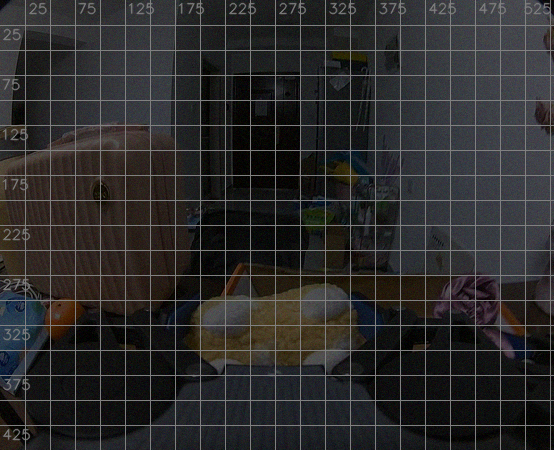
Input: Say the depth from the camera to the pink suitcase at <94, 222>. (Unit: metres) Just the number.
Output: 0.24
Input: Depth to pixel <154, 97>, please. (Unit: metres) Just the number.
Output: 2.13
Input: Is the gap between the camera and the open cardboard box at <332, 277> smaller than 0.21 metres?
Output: no
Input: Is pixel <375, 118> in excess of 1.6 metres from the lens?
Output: yes
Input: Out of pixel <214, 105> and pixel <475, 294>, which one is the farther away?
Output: pixel <214, 105>
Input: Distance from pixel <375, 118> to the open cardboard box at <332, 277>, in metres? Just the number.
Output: 2.44
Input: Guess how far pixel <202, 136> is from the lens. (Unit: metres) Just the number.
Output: 3.25
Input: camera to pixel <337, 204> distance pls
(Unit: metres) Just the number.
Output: 2.59
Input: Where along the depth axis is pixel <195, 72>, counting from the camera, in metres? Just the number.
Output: 2.58
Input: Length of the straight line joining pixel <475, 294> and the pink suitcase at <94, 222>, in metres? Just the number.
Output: 0.37
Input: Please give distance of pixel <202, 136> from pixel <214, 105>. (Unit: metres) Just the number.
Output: 0.66
